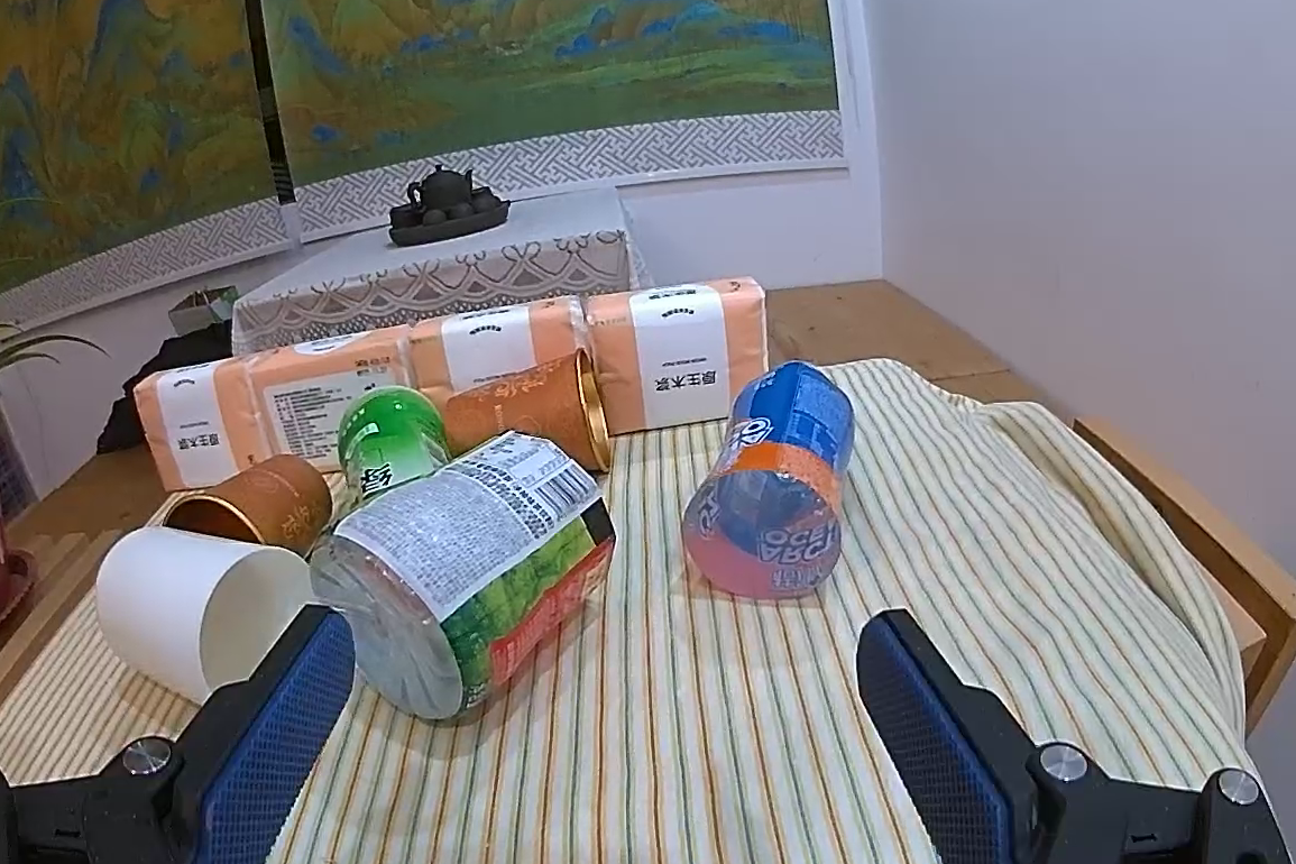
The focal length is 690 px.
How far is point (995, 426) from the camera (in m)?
0.428
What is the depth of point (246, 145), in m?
1.640
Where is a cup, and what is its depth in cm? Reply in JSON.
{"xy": [196, 610], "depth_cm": 22.0}
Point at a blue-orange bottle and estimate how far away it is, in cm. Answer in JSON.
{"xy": [774, 487], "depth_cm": 27.2}
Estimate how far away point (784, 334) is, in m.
1.506
